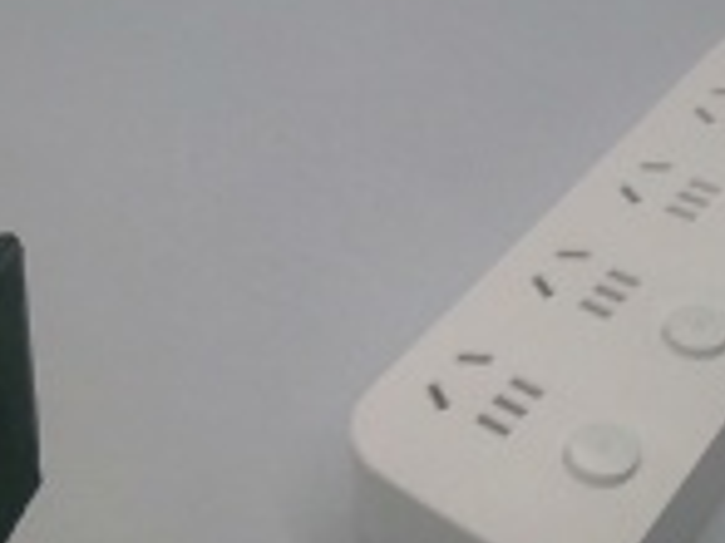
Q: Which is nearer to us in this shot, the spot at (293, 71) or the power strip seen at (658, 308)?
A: The power strip seen at (658, 308)
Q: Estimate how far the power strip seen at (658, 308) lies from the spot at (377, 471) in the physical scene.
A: 3 inches
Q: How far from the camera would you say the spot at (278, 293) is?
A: 12 inches
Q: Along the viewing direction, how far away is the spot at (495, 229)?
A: 12 inches
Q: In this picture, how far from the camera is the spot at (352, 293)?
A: 12 inches
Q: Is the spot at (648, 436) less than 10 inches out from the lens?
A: Yes
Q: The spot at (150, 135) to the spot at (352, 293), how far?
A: 4 inches
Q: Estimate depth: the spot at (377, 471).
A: 9 inches
